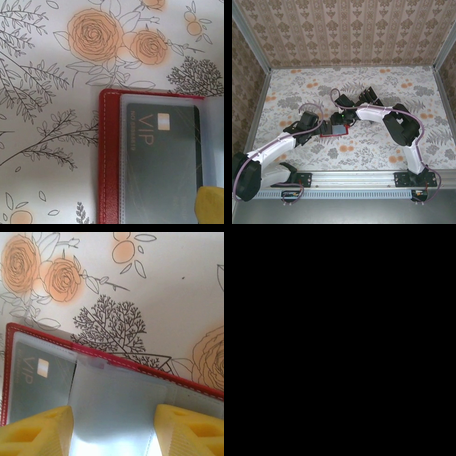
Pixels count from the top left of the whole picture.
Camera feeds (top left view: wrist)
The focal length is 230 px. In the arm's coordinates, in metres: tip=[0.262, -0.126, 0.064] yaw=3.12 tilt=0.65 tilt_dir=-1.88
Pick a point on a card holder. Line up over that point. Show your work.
Card holder: at (109, 173)
Going straight down, the gripper lands at: (66, 182)
Error right in the picture ~ 0.026 m
Error up in the picture ~ 0.006 m
Picture right, in the arm's axes = (cos(yaw), sin(yaw)) = (cos(3.12), sin(3.12)) = (-1.000, 0.022)
Picture up, in the arm's axes = (-sin(yaw), cos(yaw)) = (-0.022, -1.000)
Move = error right * picture right + error up * picture up = 0.026 * (-1.000, 0.022) + 0.006 * (-0.022, -1.000) = (-0.026, -0.005) m
New position = tip + move = (0.262, -0.126) + (-0.026, -0.005) = (0.236, -0.131) m
Distance to move = sqrt((-0.026)**2 + (-0.005)**2) = 0.026 m
Lined up before the move (within 0.02 m)? 0.026 >= 0.02, so no
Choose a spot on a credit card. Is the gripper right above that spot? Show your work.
Credit card: at (163, 173)
Going straight down, the gripper lands at: (66, 182)
Error right in the picture ~ 0.061 m
Error up in the picture ~ 0.004 m
Picture right, in the arm's axes = (cos(yaw), sin(yaw)) = (cos(3.12), sin(3.12)) = (-1.000, 0.022)
Picture up, in the arm's axes = (-sin(yaw), cos(yaw)) = (-0.022, -1.000)
Move = error right * picture right + error up * picture up = 0.061 * (-1.000, 0.022) + 0.004 * (-0.022, -1.000) = (-0.061, -0.003) m
New position = tip + move = (0.262, -0.126) + (-0.061, -0.003) = (0.201, -0.129) m
Distance to move = sqrt((-0.061)**2 + (-0.003)**2) = 0.061 m
Lined up (within 0.02 m)? 0.061 >= 0.02, so no
